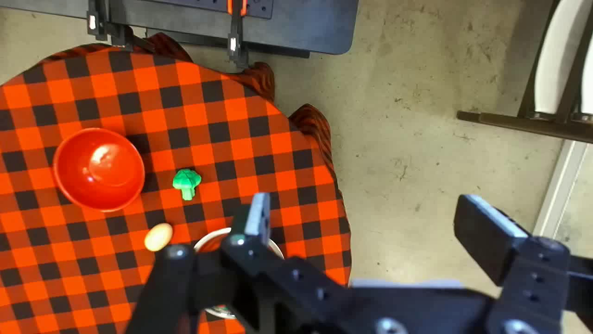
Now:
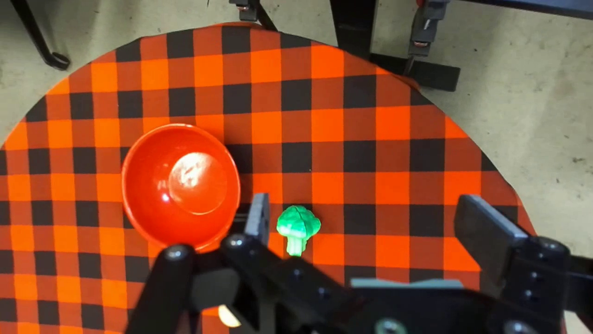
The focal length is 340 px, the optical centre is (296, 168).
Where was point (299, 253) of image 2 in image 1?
[190, 198]
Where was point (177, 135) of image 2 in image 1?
[91, 135]
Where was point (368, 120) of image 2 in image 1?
[221, 109]
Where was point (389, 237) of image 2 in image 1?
[246, 178]
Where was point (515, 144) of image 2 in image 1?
[357, 93]
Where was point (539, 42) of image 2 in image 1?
[366, 14]
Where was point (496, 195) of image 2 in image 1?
[300, 144]
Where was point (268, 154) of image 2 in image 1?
[159, 138]
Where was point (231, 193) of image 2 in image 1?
[138, 168]
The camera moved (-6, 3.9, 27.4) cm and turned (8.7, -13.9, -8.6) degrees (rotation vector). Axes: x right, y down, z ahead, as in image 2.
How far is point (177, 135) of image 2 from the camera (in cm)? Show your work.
Same point in image 1: (91, 135)
Lens distortion: small
With the camera's turn undone = (91, 135) rotated by (-8.7, 13.9, 8.6) degrees = (194, 166)
Disparity in y = 166 - 135 = 31 px
Pixels from centre = 166 - 168 = -2 px
Depth = (focal length · move down - pixels from centre · move ahead) / disparity = (340 · 3.9 - (-2) · 27.4) / 31 = (1326 - (-54.8)) / 31 = 1380.8 / 31 = 44.5 cm
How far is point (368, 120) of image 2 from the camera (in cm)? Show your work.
Same point in image 1: (221, 109)
Lens distortion: small
With the camera's turn undone = (221, 109) rotated by (-8.7, 13.9, 8.6) degrees = (310, 158)
Disparity in x = 310 - 368 = -58 px
Pixels from centre = 310 - 296 = 14 px
Depth = (focal length · move right - pixels from centre · move ahead) / disparity = (340 · (-6) - 14 · 27.4) / (-58) = (-2040 - 383.6) / (-58) = -2423.6 / (-58) = 41.8 cm
